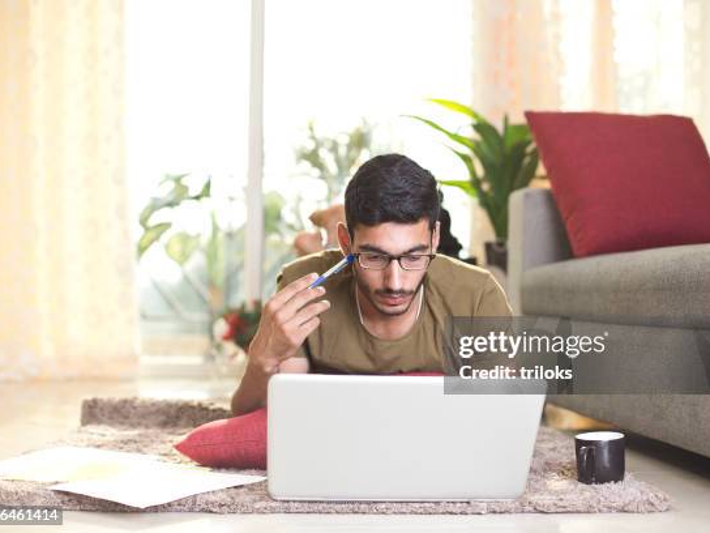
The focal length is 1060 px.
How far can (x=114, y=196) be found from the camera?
15.1ft

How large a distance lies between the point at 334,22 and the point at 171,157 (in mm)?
939

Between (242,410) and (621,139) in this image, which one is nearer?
(242,410)

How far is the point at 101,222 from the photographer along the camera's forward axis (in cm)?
461

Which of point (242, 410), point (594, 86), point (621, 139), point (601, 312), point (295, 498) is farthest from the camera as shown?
point (594, 86)

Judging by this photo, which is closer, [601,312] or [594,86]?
[601,312]

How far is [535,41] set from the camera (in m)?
4.51

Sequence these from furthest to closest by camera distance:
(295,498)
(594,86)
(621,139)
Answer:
(594,86)
(621,139)
(295,498)

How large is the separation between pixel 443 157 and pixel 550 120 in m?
1.42

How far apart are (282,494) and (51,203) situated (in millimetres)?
3177

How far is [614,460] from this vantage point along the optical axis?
1.94 m

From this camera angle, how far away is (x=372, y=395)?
5.24 feet

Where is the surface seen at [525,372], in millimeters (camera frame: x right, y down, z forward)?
(360, 225, 2246)

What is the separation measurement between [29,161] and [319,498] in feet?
10.7

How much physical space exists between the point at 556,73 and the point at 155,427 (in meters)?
2.52

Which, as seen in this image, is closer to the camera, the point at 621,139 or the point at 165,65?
the point at 621,139

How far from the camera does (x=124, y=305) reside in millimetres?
4602

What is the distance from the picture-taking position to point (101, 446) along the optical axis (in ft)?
7.82

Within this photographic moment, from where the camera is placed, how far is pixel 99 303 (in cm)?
460

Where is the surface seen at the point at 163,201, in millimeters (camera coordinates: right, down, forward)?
(-845, -286, 4721)

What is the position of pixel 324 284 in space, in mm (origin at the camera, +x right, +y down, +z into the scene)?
(-60, 35, 2089)

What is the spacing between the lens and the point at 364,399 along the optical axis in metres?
1.60

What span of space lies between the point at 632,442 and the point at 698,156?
89 cm
